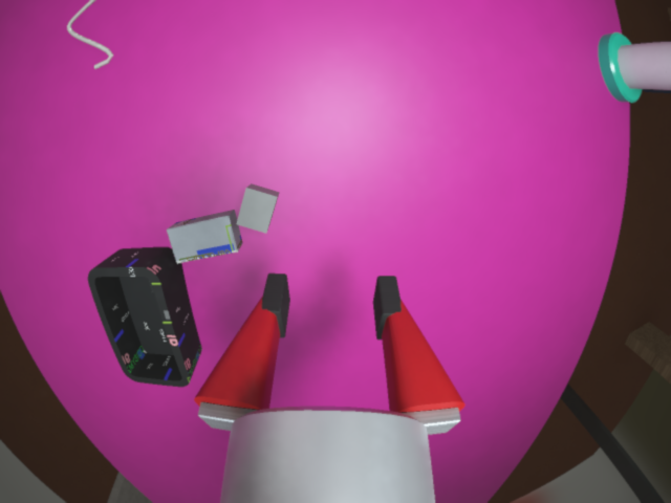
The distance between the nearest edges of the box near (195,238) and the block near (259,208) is 4mm.
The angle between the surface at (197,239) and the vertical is 90 deg.
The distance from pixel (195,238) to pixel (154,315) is 102mm.
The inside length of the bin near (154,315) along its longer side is 105mm.
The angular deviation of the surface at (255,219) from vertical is 90 deg.
